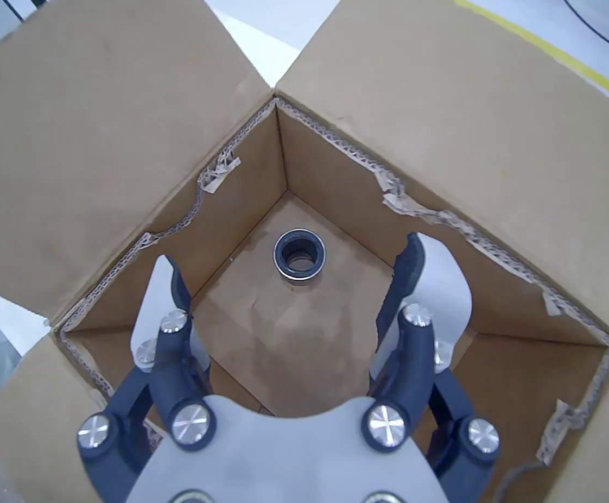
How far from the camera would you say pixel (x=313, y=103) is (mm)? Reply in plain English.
Roughly 181 millimeters.
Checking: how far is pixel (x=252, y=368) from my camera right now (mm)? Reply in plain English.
Estimated at 292 millimeters.
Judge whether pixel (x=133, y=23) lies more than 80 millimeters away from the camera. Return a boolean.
true
